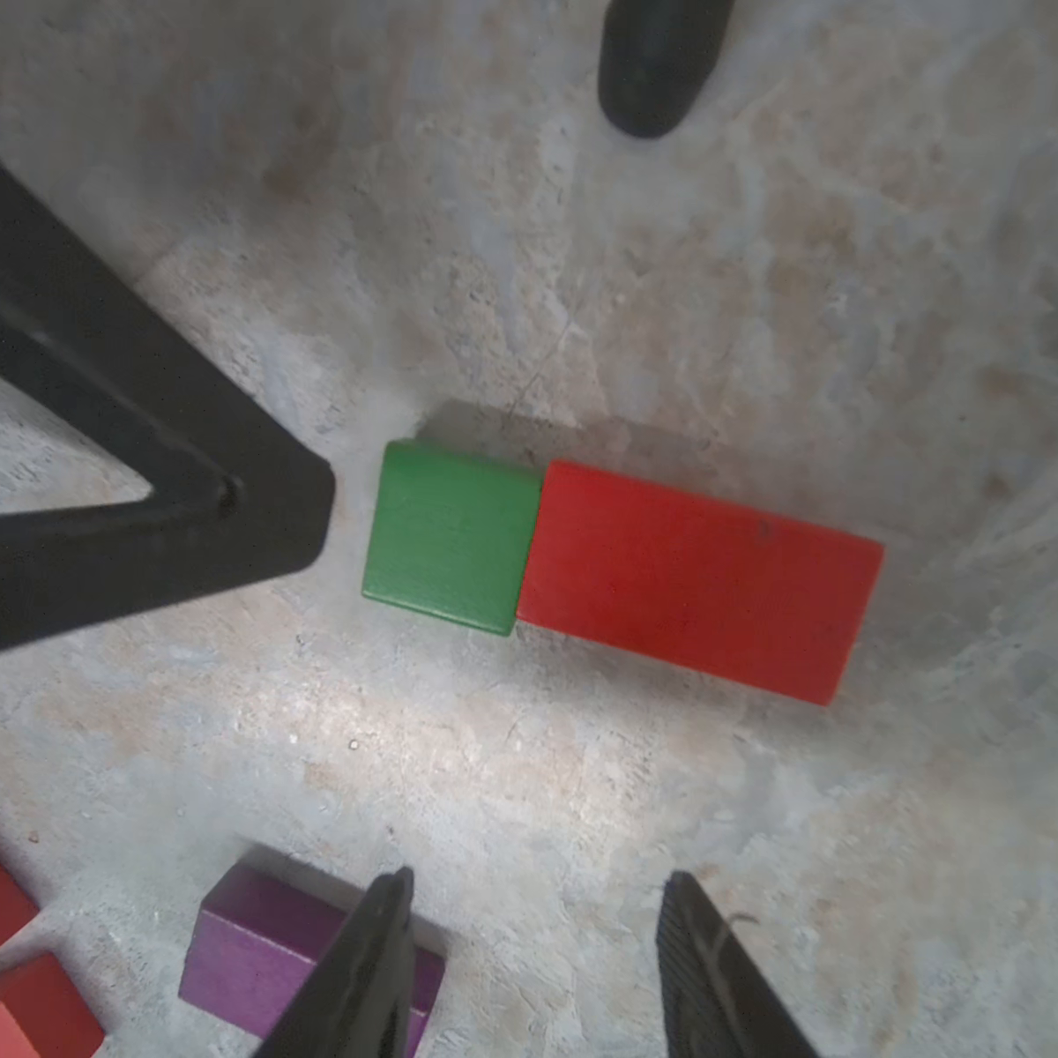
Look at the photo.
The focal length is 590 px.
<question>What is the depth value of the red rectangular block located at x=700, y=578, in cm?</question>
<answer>It's about 10.9 cm away.</answer>
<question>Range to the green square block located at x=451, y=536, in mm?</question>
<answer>That's 114 mm.</answer>
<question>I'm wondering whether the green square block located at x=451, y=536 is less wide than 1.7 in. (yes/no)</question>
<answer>Yes</answer>
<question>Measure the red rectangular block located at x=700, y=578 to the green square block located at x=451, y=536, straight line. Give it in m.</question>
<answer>0.047 m or so.</answer>
